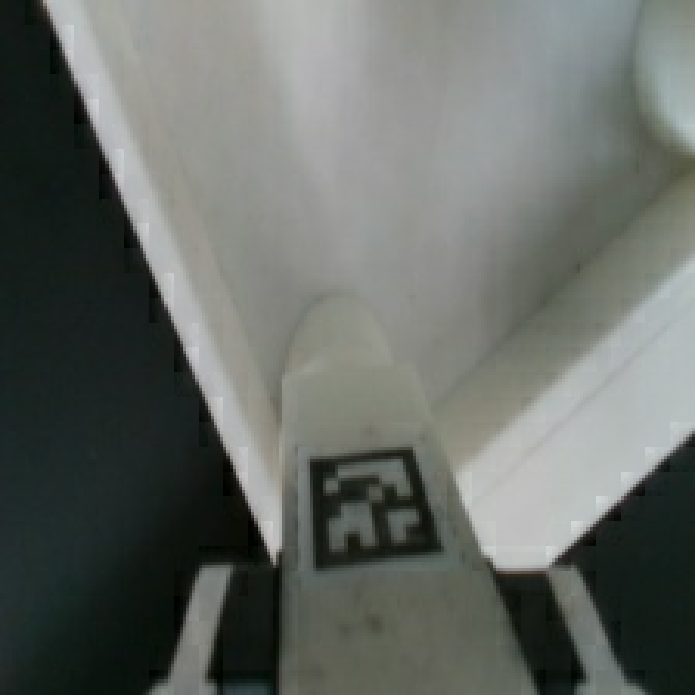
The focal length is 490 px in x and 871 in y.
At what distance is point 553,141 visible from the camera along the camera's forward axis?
14.2 cm

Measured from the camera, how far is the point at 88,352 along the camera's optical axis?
0.469ft

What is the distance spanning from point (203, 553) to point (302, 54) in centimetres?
9.2

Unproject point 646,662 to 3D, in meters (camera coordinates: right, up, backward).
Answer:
(0.107, -0.065, -0.178)

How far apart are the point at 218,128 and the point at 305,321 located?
1.50 inches

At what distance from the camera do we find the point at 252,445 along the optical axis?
123 millimetres

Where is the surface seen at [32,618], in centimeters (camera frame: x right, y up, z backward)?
(-10.2, -5.0, -15.6)

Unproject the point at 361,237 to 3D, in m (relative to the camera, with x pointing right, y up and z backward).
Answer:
(0.003, 0.017, -0.142)

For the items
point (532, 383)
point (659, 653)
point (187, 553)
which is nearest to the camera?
point (532, 383)

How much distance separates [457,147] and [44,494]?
13.6 centimetres

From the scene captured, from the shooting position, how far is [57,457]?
0.484ft

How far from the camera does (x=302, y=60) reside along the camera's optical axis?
133 millimetres

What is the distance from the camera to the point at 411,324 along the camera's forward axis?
0.15 metres

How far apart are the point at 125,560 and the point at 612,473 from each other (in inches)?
5.67

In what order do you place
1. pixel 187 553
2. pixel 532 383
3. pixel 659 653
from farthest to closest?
pixel 659 653 > pixel 187 553 > pixel 532 383

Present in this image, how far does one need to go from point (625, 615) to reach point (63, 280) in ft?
0.63

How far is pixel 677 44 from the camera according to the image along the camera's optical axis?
0.13 m

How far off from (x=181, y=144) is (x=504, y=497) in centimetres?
10.2

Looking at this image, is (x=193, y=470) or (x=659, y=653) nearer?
(x=193, y=470)

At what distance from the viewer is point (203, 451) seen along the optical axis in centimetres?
15.1

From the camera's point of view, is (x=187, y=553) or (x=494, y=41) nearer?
(x=494, y=41)

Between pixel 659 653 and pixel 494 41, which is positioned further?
pixel 659 653

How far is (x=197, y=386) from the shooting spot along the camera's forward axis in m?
0.15
